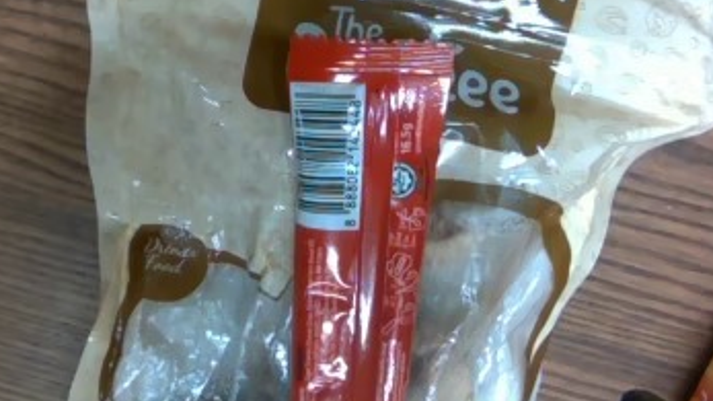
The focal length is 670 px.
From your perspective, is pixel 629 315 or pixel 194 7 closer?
pixel 194 7

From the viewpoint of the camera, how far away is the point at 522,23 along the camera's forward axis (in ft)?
0.512

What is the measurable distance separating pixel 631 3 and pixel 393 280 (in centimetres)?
8.2

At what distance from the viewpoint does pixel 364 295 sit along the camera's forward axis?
0.514ft

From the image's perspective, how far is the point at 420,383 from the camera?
0.173 meters

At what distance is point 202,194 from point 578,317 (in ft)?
0.375

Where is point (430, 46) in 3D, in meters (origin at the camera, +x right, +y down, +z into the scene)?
(0.014, -0.031, 0.140)

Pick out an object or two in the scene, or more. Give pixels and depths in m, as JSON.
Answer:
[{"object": "brown pouch", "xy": [198, 27], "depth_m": 0.151}, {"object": "red stick", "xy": [348, 295], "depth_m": 0.157}]

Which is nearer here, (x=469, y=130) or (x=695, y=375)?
(x=469, y=130)

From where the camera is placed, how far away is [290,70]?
5.51 inches

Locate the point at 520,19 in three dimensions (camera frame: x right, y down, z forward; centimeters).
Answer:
(3.6, -4.0, 15.6)

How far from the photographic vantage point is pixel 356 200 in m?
0.148

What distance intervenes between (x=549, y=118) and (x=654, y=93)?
0.087 ft

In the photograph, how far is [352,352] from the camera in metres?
0.163

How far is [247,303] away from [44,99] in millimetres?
79

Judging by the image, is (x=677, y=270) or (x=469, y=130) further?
(x=677, y=270)

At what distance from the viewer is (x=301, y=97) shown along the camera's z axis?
0.463 ft

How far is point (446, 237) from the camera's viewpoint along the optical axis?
0.531 ft
